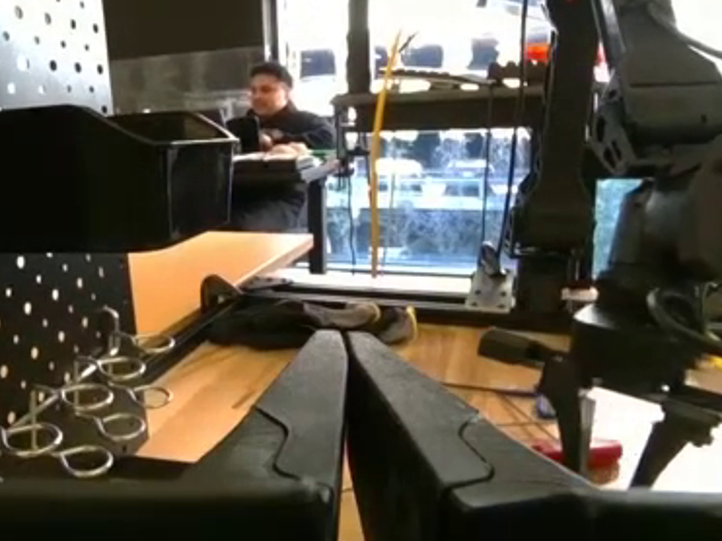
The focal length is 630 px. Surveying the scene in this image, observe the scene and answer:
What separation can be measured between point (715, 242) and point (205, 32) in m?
3.524

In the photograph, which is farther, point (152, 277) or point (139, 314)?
point (152, 277)

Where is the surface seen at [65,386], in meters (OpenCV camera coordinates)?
(-0.175, 0.069, 0.353)

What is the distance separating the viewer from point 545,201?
28.00 inches

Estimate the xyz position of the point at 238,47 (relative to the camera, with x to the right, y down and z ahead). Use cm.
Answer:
(-69.4, -125.3, 344.2)

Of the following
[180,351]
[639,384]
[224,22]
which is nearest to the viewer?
[639,384]

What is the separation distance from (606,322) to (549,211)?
0.343 metres

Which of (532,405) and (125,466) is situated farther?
(532,405)

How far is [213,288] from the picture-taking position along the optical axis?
2.757 feet

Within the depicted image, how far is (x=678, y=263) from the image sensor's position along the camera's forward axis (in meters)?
0.386

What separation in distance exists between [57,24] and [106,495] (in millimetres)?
372

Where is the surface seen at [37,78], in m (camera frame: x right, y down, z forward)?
(-0.175, -0.104, 0.317)

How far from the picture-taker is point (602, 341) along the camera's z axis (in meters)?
0.385

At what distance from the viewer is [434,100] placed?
43.89 inches

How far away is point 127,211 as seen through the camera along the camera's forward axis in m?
0.215

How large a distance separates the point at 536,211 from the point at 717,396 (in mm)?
349

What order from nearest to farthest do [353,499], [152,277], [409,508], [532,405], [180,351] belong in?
[409,508], [353,499], [532,405], [180,351], [152,277]

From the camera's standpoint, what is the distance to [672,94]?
431 millimetres

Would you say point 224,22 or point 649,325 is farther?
point 224,22

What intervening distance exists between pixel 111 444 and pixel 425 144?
3222 millimetres

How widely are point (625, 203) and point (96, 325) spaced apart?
0.351m

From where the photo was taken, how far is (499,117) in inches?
43.25

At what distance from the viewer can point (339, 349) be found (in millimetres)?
96
